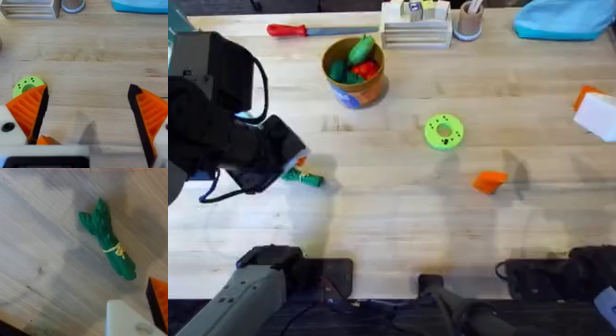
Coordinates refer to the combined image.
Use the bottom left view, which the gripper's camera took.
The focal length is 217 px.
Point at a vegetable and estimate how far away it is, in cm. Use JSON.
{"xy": [109, 248], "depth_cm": 25.7}
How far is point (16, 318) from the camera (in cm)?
29.5
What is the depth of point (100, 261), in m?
0.28
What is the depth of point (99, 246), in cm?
27.4
